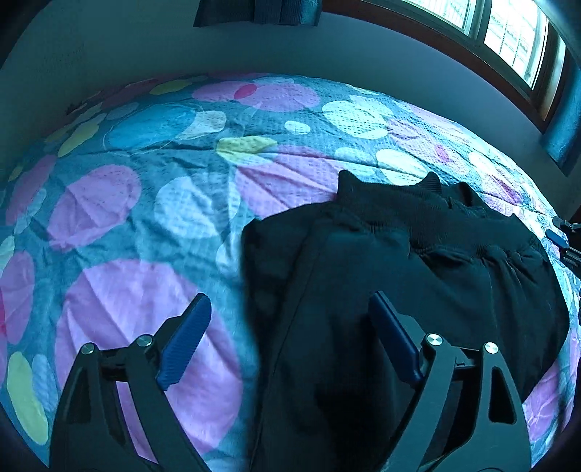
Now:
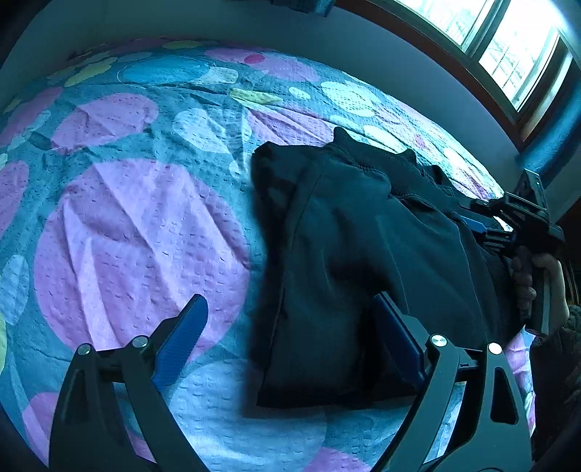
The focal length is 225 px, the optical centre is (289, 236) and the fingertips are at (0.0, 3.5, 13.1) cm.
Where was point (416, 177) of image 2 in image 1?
[441, 215]
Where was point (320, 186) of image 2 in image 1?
[317, 277]
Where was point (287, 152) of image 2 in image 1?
[279, 230]
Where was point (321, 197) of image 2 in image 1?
[318, 293]
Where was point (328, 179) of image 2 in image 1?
[328, 264]
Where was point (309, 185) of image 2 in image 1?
[304, 276]
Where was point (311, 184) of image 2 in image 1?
[306, 275]
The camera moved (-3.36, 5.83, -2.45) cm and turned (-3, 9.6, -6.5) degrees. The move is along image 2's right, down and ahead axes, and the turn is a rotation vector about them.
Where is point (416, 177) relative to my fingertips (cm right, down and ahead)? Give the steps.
Same point in image 1: (441, 215)
Lens distortion: too large to triangulate
Depth: about 24.5 cm
Right of the camera: about 16.1 cm
Down from the camera: about -7.5 cm
From the fingertips = (right, down, depth) - fingertips = (16.1, -7.5, 24.5) - (0.0, 3.5, 13.1) = (16.1, -11.0, 11.4) cm
Would closing now pinch that exact spot? no
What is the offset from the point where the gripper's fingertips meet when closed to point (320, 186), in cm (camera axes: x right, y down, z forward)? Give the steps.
Same point in image 1: (317, 277)
Lens distortion: small
With the camera's turn undone = (317, 277) rotated by (3, -9.6, 6.5) degrees = (275, 265)
Disparity in y = 265 - 186 = 79 px
Pixels from centre = 265 - 236 = 29 px
Depth = (focal length * move down - pixels from centre * move ahead) / disparity = (225 * 5.83 - 29 * (-2.45)) / 79 = (1311.75 - (-71.05)) / 79 = 1382.8 / 79 = 17.5 cm
Right of the camera = (x - centre x) * depth / focal length = (320 - 289) * 17.5 / 225 = 2.4 cm
Down from the camera = (y - centre y) * depth / focal length = (186 - 236) * 17.5 / 225 = -3.9 cm
From the fingertips = (right, down, depth) - fingertips = (2.4, -3.9, 17.5) - (0.0, 3.5, 13.1) = (2.4, -7.4, 4.4) cm
Would closing now pinch that exact spot? no
